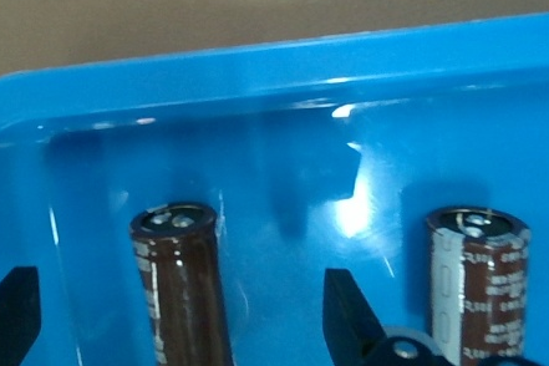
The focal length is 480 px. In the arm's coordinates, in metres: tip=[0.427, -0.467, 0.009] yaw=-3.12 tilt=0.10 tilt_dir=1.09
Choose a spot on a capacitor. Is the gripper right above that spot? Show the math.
Capacitor: at (183, 300)
Spot straight below the gripper: (181, 296)
Gap right in the picture ≈ 0.002 m
Gap up in the picture ≈ 0.006 m
Picture right, in the arm's axes = (cos(yaw), sin(yaw)) = (cos(-3.12), sin(-3.12)) = (-1.000, -0.022)
Picture up, in the arm's axes = (-sin(yaw), cos(yaw)) = (0.022, -1.000)
Move = gap right · picture right + gap up · picture up = 0.002 · (-1.000, -0.022) + 0.006 · (0.022, -1.000) = (-0.002, -0.006) m
Target = tip + move = (0.427, -0.467) + (-0.002, -0.006) = (0.425, -0.473) m
Distance to move = √((-0.002)² + (-0.006)²) = 0.006 m
Lined up (within 0.02 m)? 0.006 < 0.02, so yes
